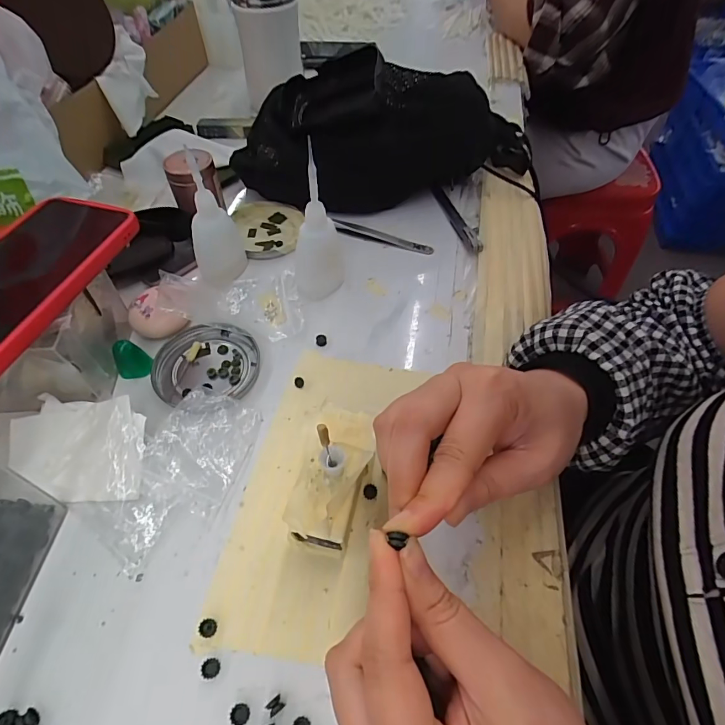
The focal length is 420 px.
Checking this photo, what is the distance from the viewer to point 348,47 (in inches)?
28.84

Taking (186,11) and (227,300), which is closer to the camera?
(227,300)

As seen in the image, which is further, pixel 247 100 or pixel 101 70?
pixel 247 100

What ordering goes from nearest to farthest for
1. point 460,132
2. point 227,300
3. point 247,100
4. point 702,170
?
point 227,300 → point 460,132 → point 247,100 → point 702,170

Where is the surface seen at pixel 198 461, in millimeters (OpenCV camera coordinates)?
(-107, 64, 269)

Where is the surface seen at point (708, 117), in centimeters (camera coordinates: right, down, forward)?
(116.2, -82.3, 147.9)

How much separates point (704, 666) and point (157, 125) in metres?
0.667

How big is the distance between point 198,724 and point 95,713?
0.171 ft

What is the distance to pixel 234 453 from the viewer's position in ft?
0.918

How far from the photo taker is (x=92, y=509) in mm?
255

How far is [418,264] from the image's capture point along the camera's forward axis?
15.80 inches

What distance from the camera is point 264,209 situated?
43.9 centimetres

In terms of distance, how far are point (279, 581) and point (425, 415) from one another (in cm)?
13.7

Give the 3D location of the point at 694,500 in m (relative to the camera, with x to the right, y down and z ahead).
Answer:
(0.176, 0.074, 0.231)

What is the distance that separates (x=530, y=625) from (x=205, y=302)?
1.083 feet

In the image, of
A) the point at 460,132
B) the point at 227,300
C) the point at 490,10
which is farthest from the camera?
the point at 490,10

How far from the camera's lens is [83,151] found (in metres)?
0.464

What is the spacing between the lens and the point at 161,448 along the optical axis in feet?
0.876

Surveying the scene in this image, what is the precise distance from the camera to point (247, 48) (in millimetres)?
564

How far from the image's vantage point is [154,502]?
0.252m

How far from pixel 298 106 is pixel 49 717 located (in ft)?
1.558

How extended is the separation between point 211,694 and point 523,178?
52.5 centimetres

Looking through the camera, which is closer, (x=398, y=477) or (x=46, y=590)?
(x=398, y=477)
